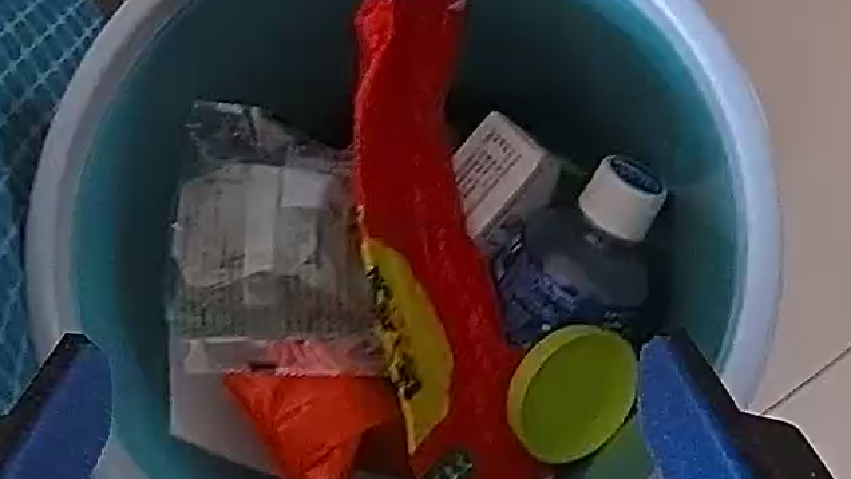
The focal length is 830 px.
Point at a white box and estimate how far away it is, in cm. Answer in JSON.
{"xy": [502, 166], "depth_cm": 33.0}
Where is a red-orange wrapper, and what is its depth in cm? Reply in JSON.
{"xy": [419, 206], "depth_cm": 29.6}
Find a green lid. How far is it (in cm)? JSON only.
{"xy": [568, 394], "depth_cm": 29.7}
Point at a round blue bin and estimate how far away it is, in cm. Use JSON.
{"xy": [748, 192], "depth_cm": 20.4}
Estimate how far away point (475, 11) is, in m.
0.293
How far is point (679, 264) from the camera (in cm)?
29.0
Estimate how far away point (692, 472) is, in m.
0.091
